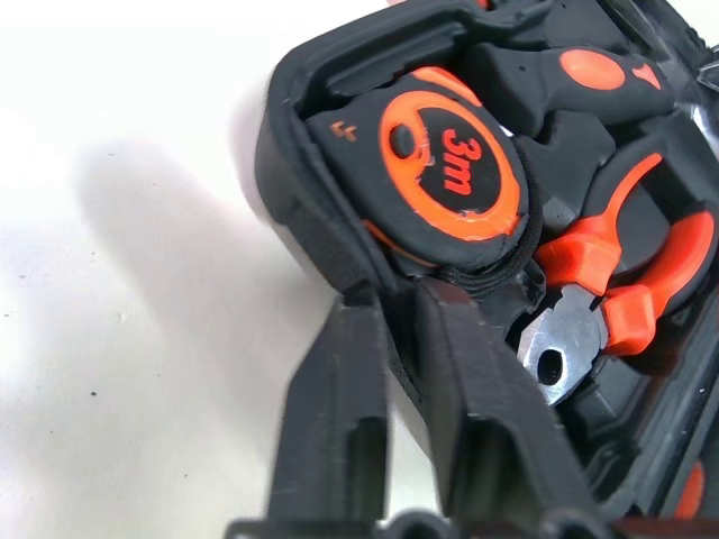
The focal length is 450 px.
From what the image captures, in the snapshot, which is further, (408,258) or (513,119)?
(513,119)

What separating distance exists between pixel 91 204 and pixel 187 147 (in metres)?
0.028

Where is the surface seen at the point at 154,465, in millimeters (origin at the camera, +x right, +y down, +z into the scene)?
(-45, 43, 98)

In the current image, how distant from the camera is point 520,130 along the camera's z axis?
0.449ft

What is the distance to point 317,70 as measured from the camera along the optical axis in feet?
0.342

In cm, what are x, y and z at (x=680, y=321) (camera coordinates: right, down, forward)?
(10.3, 1.6, 14.0)

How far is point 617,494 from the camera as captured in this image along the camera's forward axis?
0.349 ft

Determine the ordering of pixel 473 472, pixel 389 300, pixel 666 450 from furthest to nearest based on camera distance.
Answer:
1. pixel 666 450
2. pixel 389 300
3. pixel 473 472

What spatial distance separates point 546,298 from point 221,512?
97mm

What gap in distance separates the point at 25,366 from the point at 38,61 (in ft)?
0.252

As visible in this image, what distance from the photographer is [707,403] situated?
0.128 m

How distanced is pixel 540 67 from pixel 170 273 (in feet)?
0.422

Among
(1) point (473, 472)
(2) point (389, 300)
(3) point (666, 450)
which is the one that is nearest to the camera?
(1) point (473, 472)

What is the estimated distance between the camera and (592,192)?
137 mm

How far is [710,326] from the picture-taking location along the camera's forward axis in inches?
5.39

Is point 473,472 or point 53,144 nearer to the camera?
point 473,472

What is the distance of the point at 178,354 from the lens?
0.106m

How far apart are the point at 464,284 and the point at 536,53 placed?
89 mm

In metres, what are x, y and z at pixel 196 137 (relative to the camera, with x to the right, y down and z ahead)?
(-0.045, -0.037, 0.122)

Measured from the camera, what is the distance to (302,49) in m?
0.104

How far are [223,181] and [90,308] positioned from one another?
46 mm

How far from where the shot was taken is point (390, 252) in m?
0.100

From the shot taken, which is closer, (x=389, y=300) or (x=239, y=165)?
(x=389, y=300)
